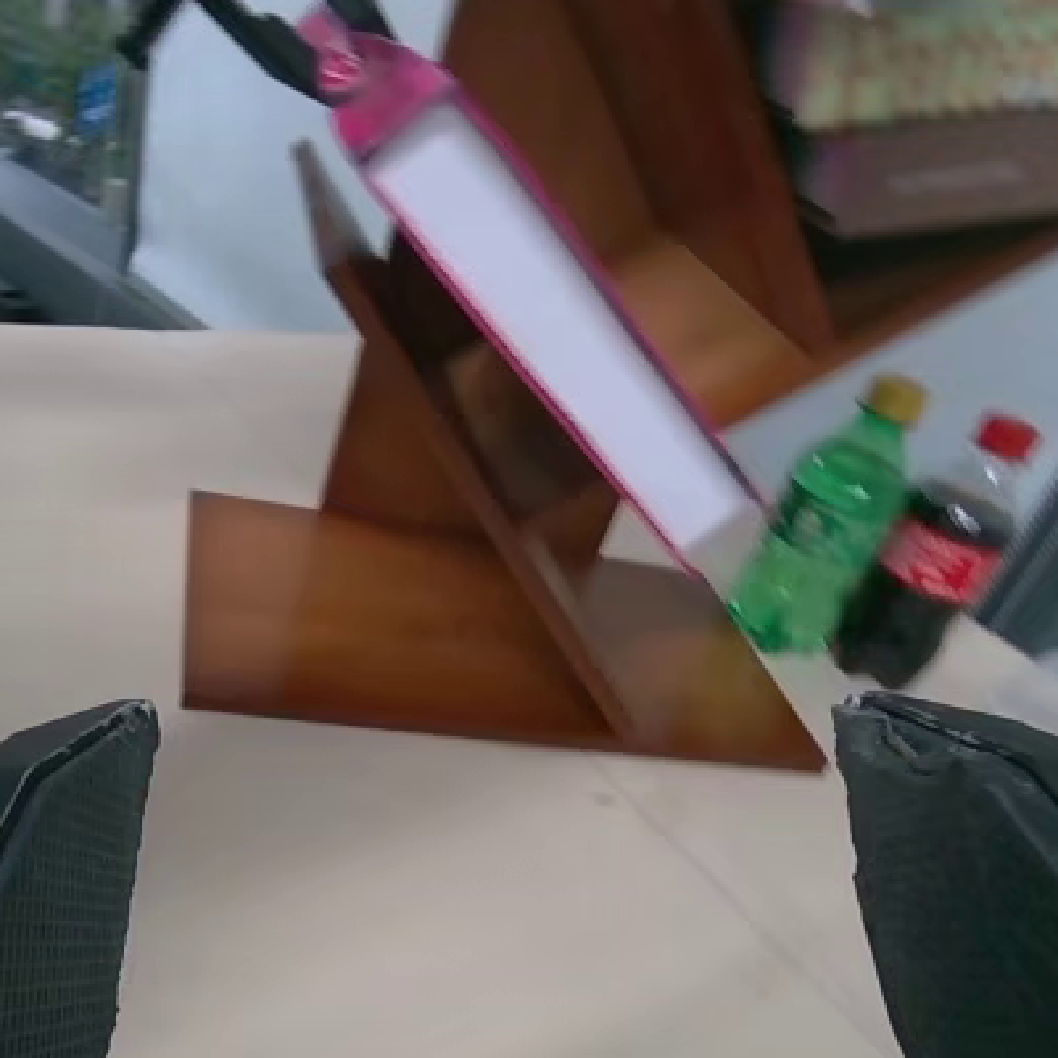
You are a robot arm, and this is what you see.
the green bottle est. width: 5.2 centimetres
the green bottle depth estimate: 52.8 centimetres
the green bottle max extent: 15.5 centimetres
